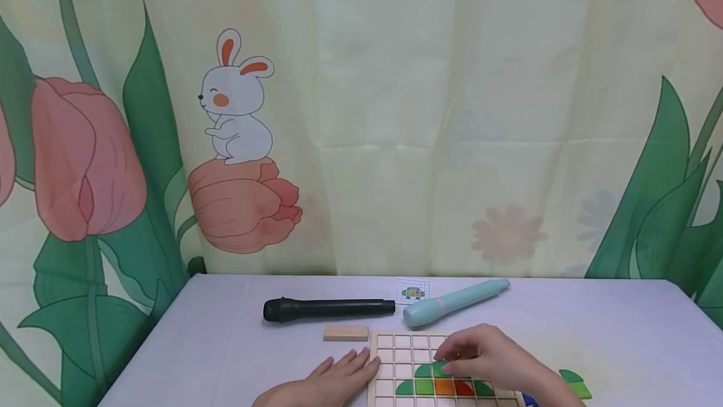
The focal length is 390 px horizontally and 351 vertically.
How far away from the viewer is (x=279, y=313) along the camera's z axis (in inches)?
27.64

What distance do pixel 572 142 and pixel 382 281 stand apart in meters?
0.464

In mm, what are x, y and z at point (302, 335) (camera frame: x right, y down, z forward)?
(-101, 251, 679)

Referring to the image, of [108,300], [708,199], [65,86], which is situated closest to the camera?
[65,86]

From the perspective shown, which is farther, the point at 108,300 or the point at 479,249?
the point at 479,249

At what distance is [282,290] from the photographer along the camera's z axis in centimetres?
77.9

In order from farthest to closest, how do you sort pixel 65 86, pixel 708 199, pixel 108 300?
pixel 708 199 > pixel 108 300 > pixel 65 86

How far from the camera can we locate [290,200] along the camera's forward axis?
0.782 meters

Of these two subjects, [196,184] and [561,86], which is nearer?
[561,86]

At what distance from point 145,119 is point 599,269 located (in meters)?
0.939

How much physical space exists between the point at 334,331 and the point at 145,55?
60.4 centimetres

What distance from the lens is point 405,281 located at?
0.799 metres

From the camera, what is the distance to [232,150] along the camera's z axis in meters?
0.704

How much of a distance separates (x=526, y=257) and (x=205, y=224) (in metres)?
0.651

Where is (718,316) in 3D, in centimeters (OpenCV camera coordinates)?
(64.6, 22.7, 67.4)

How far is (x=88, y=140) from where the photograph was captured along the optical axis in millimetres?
606

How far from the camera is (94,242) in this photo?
2.078 feet

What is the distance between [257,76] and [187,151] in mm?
195

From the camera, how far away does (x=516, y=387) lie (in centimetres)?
46.8

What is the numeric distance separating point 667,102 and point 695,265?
0.409 metres

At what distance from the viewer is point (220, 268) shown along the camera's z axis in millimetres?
870

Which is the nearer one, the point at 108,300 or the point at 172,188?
the point at 108,300

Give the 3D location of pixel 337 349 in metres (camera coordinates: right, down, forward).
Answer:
(-0.039, 0.268, 0.650)
